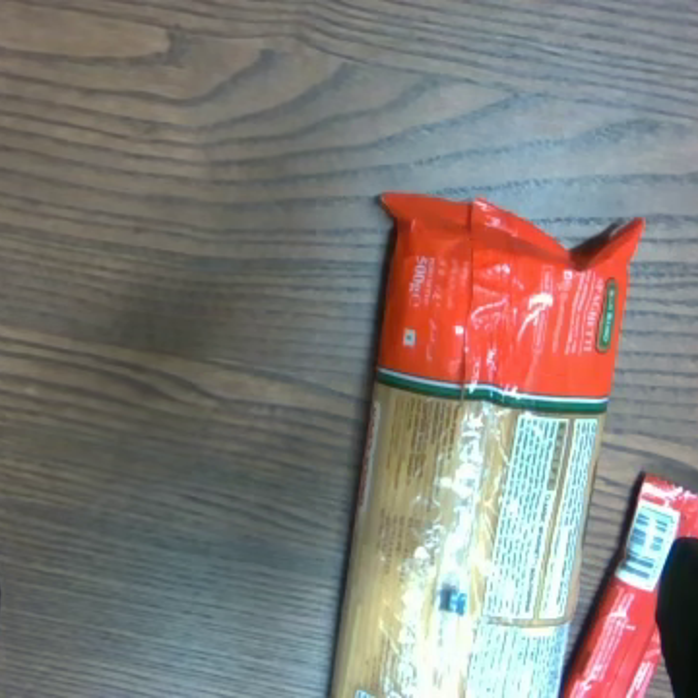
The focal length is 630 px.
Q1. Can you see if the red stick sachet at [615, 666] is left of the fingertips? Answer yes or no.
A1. no

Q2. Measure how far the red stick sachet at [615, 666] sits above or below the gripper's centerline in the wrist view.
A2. Shift 0.149 m down to line up.

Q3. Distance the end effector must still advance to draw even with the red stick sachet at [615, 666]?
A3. 0.097 m.

